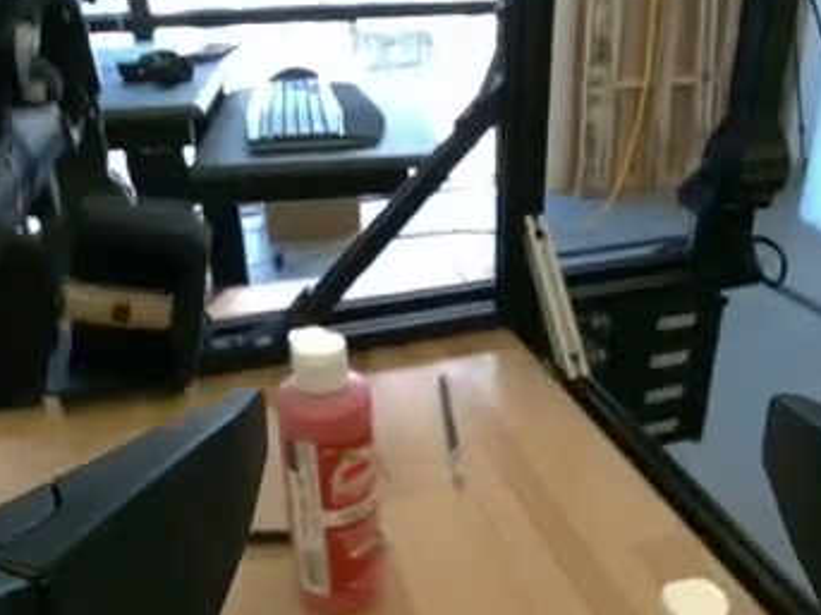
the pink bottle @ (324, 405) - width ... 4.6 cm
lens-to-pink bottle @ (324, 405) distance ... 38.9 cm
